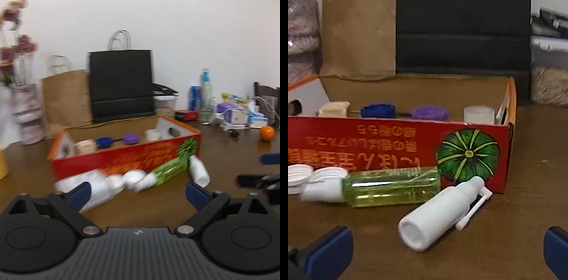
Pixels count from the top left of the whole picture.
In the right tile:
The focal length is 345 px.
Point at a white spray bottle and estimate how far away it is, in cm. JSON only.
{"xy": [445, 218], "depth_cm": 26.1}
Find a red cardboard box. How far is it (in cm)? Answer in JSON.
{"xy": [376, 140], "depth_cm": 32.8}
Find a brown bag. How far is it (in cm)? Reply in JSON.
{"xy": [358, 24], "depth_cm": 67.9}
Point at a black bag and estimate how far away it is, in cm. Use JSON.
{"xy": [463, 1], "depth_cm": 57.8}
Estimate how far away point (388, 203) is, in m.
0.305
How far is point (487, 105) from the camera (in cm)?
52.4
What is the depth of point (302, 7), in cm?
66.4
